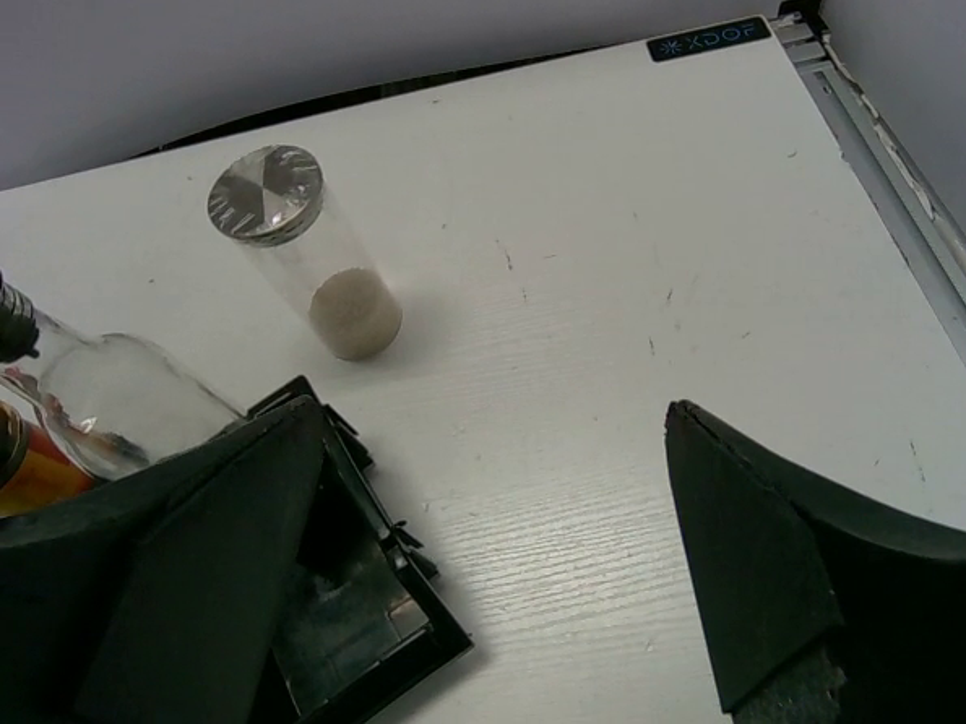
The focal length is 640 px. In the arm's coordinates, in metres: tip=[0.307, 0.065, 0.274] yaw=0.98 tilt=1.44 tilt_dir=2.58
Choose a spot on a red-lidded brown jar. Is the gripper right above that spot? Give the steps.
Red-lidded brown jar: at (38, 473)
Where the gripper would land: (592, 604)
Offset right in the image ≈ -0.324 m
Offset up in the image ≈ 0.065 m
Image right, in the arm's axes = (cos(yaw), sin(yaw)) = (cos(0.98), sin(0.98)) = (0.557, 0.830)
Image up, in the arm's axes = (-sin(yaw), cos(yaw)) = (-0.830, 0.557)
Move = offset right · image right + offset up · image up = -0.324 · (0.557, 0.830) + 0.065 · (-0.830, 0.557) = (-0.234, -0.233) m
Goal = tip + move = (0.307, 0.065) + (-0.234, -0.233) = (0.073, -0.168) m
Distance to move = √((-0.234)² + (-0.233)²) = 0.330 m
Lined up (within 0.02 m)? 0.330 ≥ 0.02, so no
